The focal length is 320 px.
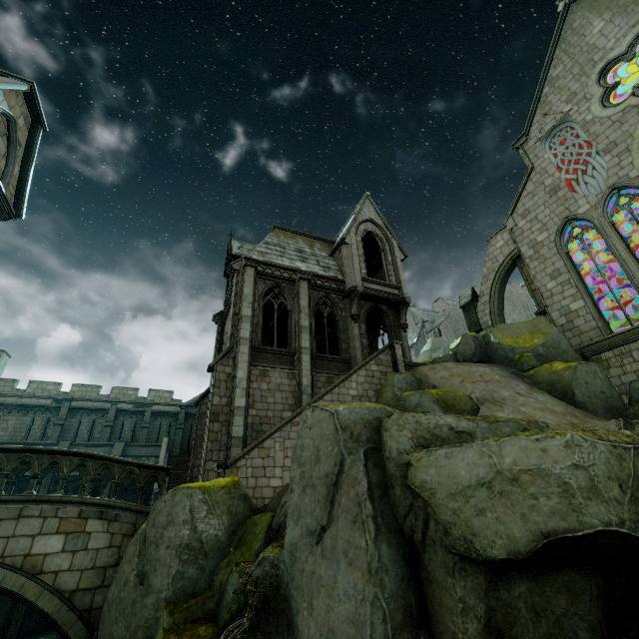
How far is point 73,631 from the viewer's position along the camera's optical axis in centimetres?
775

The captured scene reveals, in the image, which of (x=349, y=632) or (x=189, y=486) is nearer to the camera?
(x=349, y=632)

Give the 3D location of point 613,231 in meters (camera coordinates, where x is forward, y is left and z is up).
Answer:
(15.55, -14.31, 4.30)

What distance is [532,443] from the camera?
3844mm

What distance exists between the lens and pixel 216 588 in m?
6.78

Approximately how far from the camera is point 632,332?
45.2 ft

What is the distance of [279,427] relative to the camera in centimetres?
1262

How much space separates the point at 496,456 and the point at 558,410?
30.0 ft

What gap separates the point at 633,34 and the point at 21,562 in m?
31.9

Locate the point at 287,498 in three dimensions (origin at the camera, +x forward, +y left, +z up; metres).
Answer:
(8.20, 0.83, -4.60)

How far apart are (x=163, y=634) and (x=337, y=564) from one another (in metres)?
3.75

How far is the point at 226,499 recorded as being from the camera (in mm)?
7996

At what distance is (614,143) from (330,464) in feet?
69.3

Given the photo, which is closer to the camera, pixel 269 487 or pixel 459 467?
pixel 459 467

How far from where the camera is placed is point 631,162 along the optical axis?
15266mm

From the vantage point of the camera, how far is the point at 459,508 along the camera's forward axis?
13.5ft

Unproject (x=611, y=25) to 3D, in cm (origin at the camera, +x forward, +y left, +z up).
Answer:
(1708, -1561, 1572)

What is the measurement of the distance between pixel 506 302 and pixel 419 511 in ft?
166

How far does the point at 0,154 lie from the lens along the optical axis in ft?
48.2

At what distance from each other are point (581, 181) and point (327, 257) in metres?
15.3

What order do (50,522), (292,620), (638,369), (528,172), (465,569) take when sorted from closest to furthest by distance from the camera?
1. (465,569)
2. (292,620)
3. (50,522)
4. (638,369)
5. (528,172)

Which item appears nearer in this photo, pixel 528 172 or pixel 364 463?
pixel 364 463

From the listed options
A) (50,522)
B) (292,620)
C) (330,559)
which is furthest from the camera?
(50,522)
